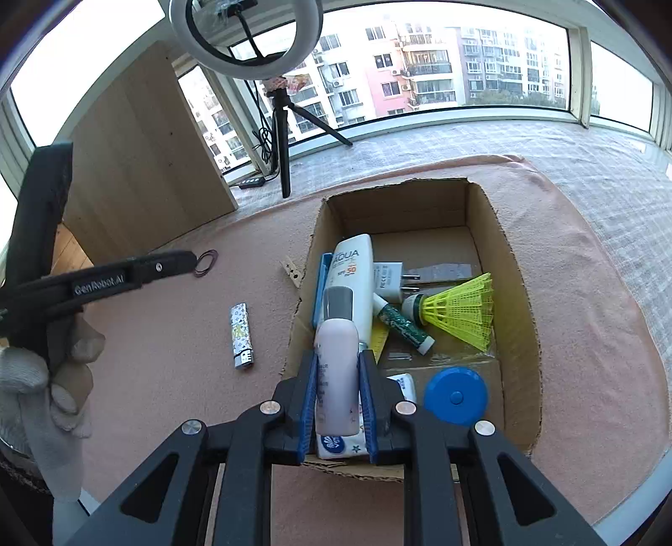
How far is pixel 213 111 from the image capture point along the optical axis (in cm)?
42.2

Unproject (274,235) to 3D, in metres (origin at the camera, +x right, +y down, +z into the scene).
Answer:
(-0.090, -0.083, 0.364)

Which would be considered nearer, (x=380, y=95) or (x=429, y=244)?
(x=429, y=244)

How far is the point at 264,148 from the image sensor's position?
1.459ft

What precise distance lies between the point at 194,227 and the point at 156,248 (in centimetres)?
13.4

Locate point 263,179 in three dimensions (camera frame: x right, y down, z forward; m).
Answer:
(-0.151, -0.232, 0.483)

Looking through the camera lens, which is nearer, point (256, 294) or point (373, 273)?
point (373, 273)

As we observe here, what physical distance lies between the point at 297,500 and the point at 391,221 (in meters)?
0.29

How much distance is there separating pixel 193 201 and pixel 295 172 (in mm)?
210

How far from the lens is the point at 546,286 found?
19.9 cm

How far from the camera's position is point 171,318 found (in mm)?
338

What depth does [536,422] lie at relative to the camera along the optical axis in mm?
104

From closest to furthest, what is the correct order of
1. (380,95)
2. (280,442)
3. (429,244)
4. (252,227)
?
(280,442) < (429,244) < (252,227) < (380,95)

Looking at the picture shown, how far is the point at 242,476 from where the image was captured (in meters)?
0.05

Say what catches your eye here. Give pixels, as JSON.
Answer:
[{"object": "ring light", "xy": [245, 40]}, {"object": "window", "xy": [441, 66]}]

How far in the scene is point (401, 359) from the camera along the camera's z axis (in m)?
0.21

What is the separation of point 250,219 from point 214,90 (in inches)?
11.09

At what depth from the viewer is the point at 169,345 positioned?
0.31m
